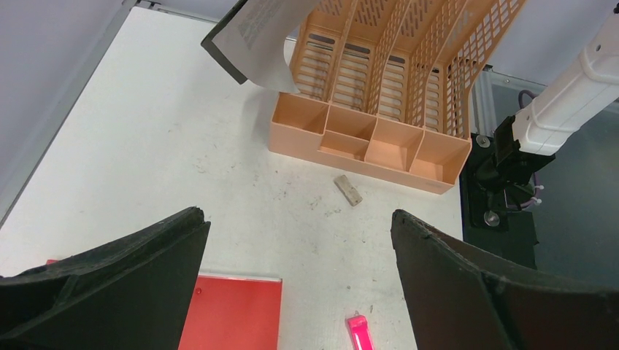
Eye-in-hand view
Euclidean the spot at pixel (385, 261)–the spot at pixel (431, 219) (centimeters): 11.9
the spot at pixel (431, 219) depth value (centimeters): 54.9
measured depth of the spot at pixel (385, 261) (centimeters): 50.6
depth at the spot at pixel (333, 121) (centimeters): 53.6
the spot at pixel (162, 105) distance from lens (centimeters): 56.2
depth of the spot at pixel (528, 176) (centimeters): 49.7
